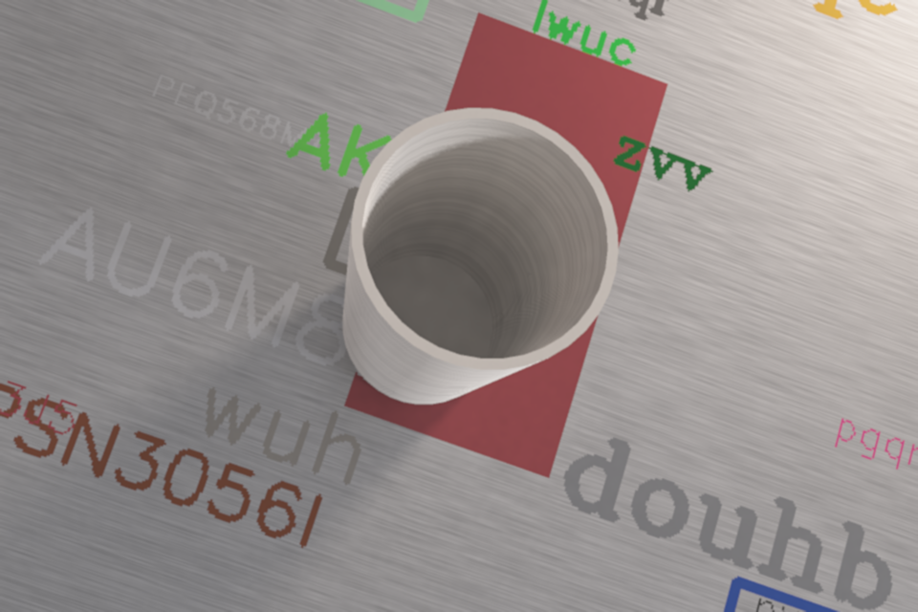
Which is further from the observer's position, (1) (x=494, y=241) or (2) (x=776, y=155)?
(2) (x=776, y=155)

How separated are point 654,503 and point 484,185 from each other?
12.5cm

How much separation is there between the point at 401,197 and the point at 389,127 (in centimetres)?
7.5

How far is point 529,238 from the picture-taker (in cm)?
54.1

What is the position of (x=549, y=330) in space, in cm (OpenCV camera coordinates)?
(2.6, 0.7, 51.4)

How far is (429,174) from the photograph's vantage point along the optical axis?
523 millimetres

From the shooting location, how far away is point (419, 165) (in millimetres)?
513

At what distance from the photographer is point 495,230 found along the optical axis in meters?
0.553

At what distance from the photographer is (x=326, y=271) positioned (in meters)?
0.582

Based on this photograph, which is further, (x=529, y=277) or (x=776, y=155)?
(x=776, y=155)

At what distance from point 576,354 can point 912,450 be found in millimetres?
119

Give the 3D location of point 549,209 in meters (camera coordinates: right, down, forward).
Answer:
(0.026, -0.028, 0.521)

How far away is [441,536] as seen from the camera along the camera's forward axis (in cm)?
56.8

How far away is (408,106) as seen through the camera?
0.602m

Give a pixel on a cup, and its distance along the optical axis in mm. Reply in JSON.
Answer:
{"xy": [473, 254], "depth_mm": 574}

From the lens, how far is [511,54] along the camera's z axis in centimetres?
61.3

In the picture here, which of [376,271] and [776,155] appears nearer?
[376,271]

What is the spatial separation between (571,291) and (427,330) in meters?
0.079
